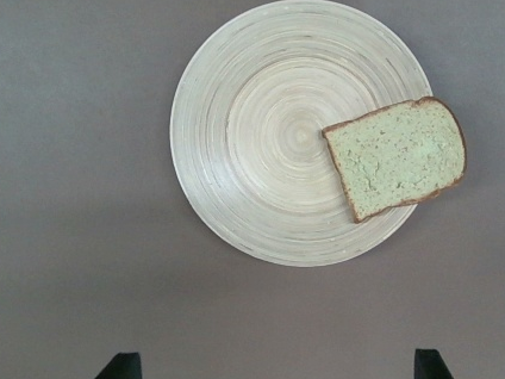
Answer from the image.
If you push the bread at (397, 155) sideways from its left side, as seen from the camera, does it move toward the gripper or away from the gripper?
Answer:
away from the gripper
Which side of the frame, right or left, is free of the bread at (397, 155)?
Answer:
left
